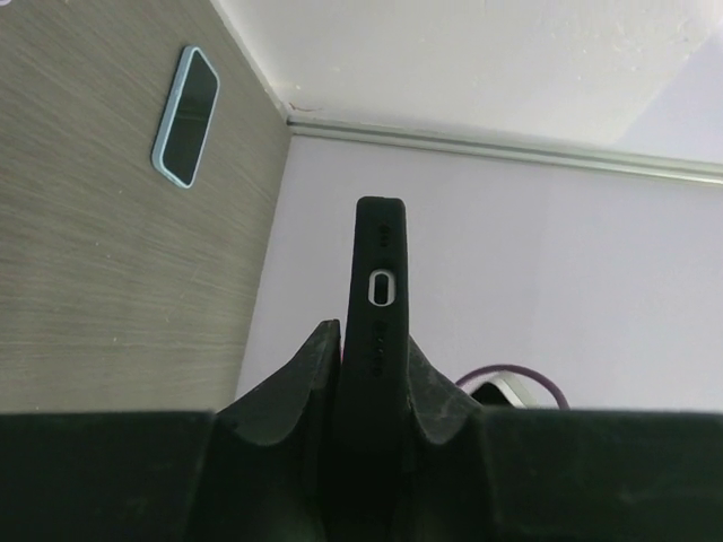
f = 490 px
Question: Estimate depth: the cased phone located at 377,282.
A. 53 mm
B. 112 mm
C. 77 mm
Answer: B.

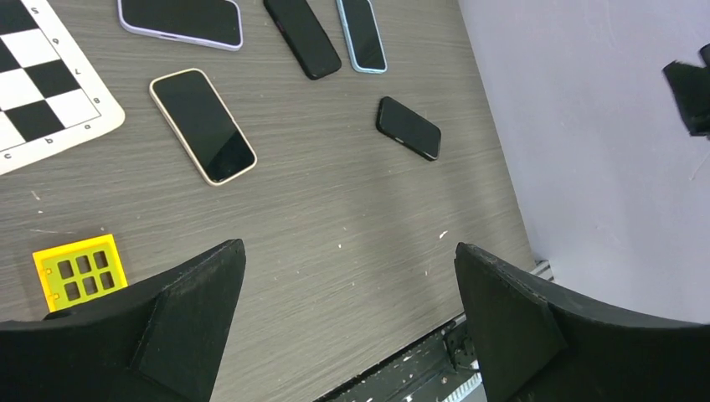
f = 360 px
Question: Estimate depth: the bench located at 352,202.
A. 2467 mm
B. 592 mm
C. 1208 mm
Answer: B.

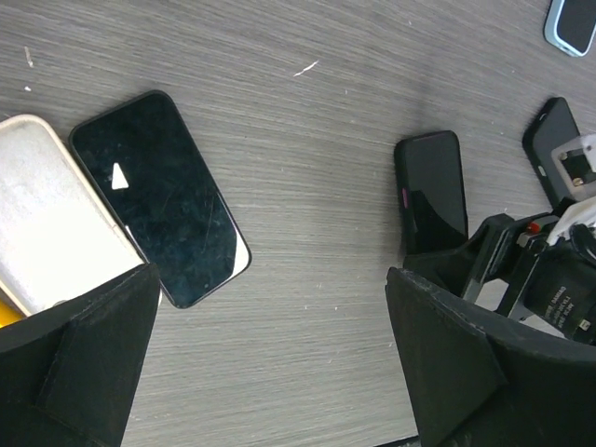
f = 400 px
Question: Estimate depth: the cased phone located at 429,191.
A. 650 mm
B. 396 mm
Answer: B.

